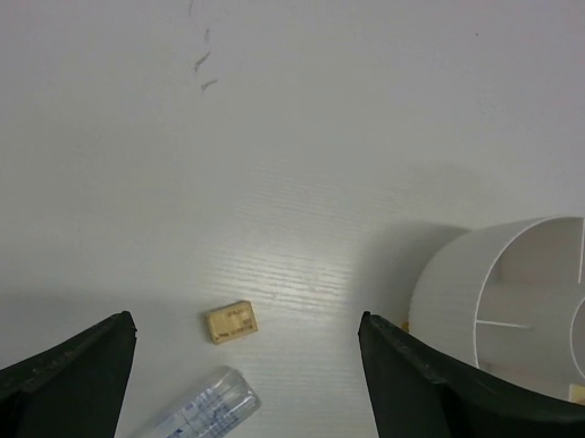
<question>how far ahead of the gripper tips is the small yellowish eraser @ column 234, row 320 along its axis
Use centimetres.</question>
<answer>8.9 cm</answer>
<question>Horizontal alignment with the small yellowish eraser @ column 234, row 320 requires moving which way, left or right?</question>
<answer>Left</answer>
